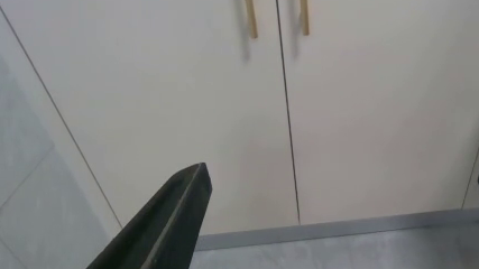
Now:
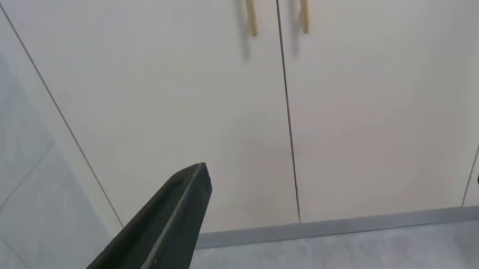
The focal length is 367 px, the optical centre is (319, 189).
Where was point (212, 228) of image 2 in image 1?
[212, 230]
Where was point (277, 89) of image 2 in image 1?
[277, 91]
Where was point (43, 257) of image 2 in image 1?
[42, 259]
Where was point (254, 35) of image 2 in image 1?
[254, 37]
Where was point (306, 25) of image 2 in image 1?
[307, 26]
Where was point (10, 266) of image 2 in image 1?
[9, 268]
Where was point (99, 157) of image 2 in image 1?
[98, 159]
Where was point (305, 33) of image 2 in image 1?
[305, 34]
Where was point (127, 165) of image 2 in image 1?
[126, 167]
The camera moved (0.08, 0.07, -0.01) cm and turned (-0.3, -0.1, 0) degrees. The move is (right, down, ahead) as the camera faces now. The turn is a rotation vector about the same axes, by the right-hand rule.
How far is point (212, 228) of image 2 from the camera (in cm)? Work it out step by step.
Match in image 1: (212, 230)
Lens distortion: small
Without the rotation = (212, 230) rotated by (0.3, 0.1, 0) degrees = (213, 228)
Parallax in x = 213 − 212 = 1 px, too small to triangulate
Depth by eye ≈ 85.0 cm
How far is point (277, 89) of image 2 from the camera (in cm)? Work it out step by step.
Match in image 1: (277, 91)
Lens distortion: small
Without the rotation = (277, 91) rotated by (0.3, 0.1, 0) degrees = (278, 89)
Parallax in x = 278 − 277 = 1 px, too small to triangulate
Depth by eye ≈ 63.0 cm
